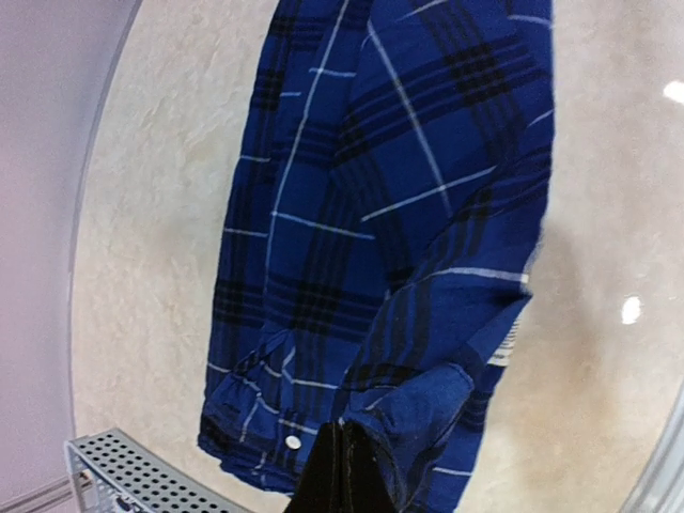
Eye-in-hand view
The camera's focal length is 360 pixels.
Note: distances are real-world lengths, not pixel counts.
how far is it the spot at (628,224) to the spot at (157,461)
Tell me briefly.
Approximately 55.0 centimetres.
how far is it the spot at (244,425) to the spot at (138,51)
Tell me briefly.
Approximately 46.9 centimetres.
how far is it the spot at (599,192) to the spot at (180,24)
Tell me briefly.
Approximately 47.8 centimetres.
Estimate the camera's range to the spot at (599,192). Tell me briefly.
I'd estimate 22.5 centimetres.
